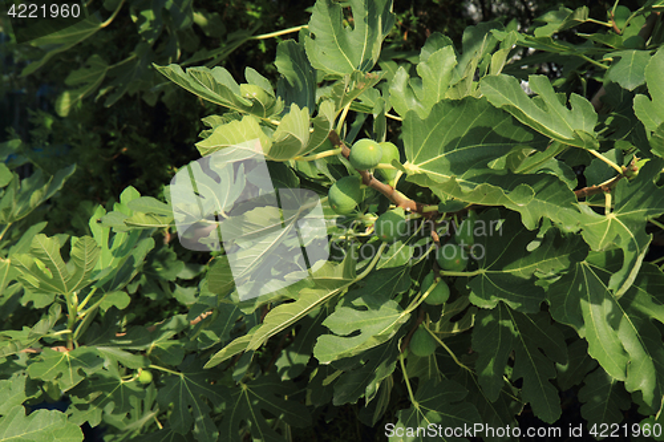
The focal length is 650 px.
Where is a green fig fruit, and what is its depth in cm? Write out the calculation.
Position in the image: (388, 159)
Endpoints: (388, 141), (391, 185)
Size in the image = sqrt((391 - 388)**2 + (185 - 141)**2) = 44 px
Real size ~ 4.9 cm
Distance = focal length * real size / size in the image = 650 * 4.9 / 44 = 72.4 cm
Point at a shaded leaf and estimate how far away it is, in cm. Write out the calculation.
Position in the image: (545, 109)
Endpoints: (482, 80), (596, 140)
Size in the image = sqrt((596 - 482)**2 + (140 - 80)**2) = 129 px
Real size ~ 13.2 cm
Distance = focal length * real size / size in the image = 650 * 13.2 / 129 = 66.5 cm
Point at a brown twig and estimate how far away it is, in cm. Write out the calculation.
Position in the image: (607, 183)
Endpoints: (577, 197), (636, 167)
Size in the image = sqrt((636 - 577)**2 + (197 - 167)**2) = 66 px
Real size ~ 7.5 cm
Distance = focal length * real size / size in the image = 650 * 7.5 / 66 = 73.9 cm
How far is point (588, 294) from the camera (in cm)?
72.6
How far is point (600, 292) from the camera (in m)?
0.73
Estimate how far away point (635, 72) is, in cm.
81.2
